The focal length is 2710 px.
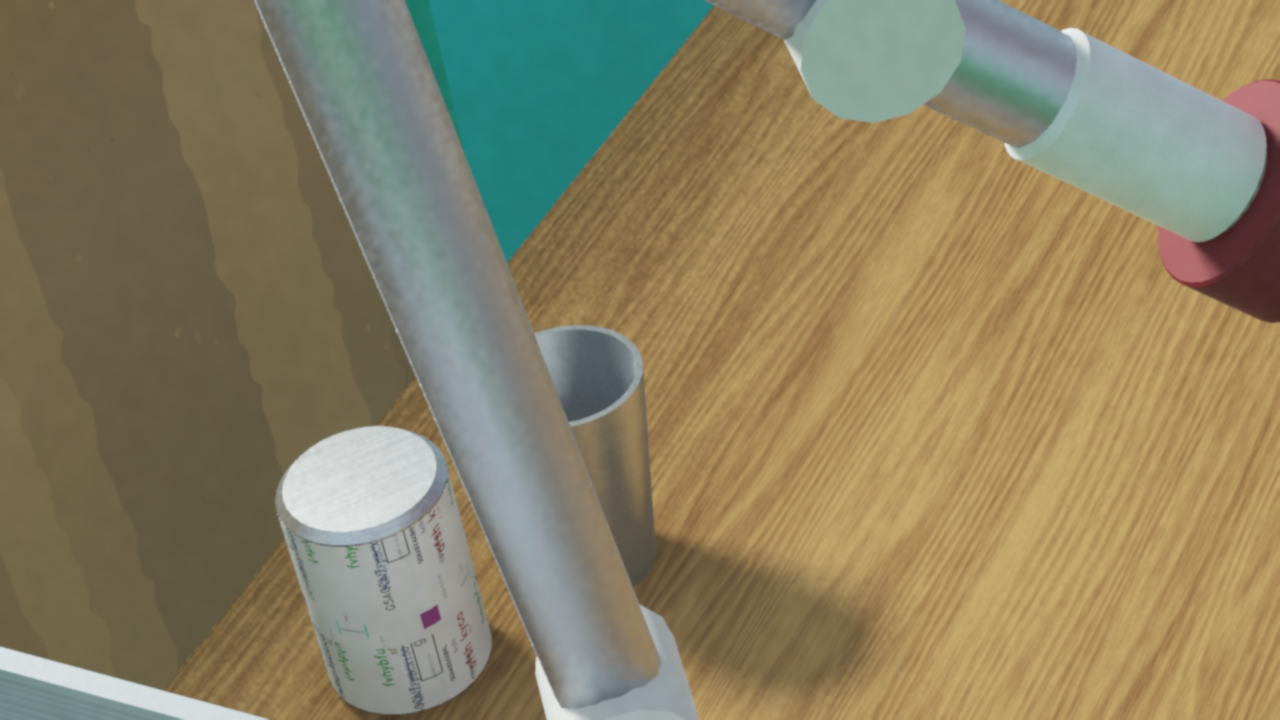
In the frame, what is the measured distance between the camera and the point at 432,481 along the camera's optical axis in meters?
1.132

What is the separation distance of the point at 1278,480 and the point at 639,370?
0.295m

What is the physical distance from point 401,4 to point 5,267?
775 millimetres

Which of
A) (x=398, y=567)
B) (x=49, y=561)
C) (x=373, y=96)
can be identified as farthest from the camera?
(x=49, y=561)

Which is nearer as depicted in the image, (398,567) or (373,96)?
(373,96)

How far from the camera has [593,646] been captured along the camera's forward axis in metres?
0.929

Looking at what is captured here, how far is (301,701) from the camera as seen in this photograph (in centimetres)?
120.0

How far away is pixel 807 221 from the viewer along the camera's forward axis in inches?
55.94

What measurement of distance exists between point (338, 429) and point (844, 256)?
556mm

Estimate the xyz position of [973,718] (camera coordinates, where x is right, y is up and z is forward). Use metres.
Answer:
(0.139, -0.150, 1.132)

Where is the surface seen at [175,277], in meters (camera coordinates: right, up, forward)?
(-0.282, 0.050, 1.646)

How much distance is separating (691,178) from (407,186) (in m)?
0.673

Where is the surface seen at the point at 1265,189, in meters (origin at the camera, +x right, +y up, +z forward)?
(0.204, 0.056, 0.883)

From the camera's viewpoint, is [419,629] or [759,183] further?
[759,183]

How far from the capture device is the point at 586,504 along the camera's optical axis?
2.959ft

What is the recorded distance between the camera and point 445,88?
1.835 metres

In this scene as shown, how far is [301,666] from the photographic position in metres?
1.218

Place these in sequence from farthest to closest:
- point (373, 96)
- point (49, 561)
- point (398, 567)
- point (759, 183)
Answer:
point (49, 561) → point (759, 183) → point (398, 567) → point (373, 96)

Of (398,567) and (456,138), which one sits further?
(398,567)

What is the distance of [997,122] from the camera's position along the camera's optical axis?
2.824 ft

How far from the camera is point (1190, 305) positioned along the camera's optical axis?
132.0cm

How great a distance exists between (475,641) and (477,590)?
0.87 inches

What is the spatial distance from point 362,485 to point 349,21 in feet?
1.316
